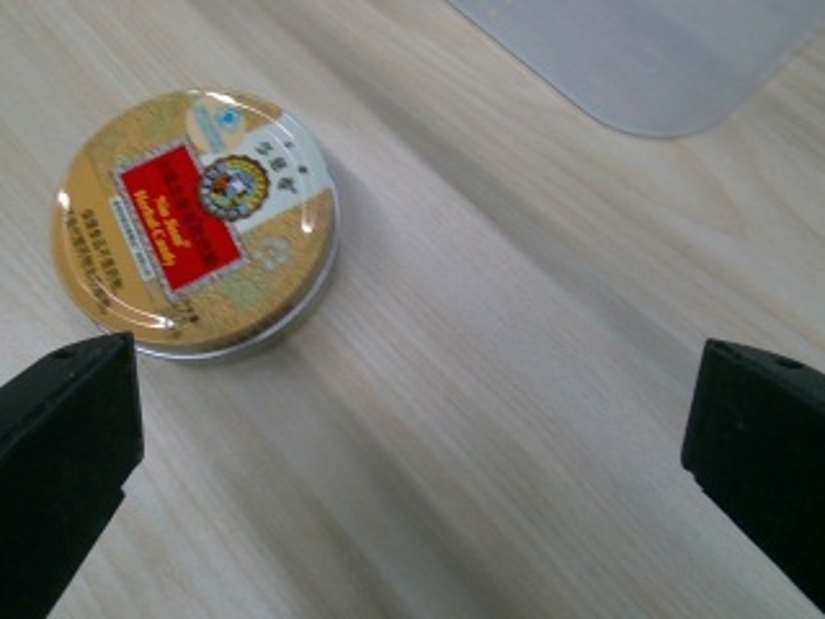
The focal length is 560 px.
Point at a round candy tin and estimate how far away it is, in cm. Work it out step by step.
Position in the image: (194, 220)
Edges: (52, 225), (336, 225)
Size in pixels = 336 - 52 = 284 px
True size ≈ 6.9 cm
Depth = focal length * true size / size in pixels = 560 * 6.9 / 284 = 13.6 cm
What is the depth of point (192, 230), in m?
0.134
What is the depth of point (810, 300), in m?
0.146
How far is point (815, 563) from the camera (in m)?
0.068
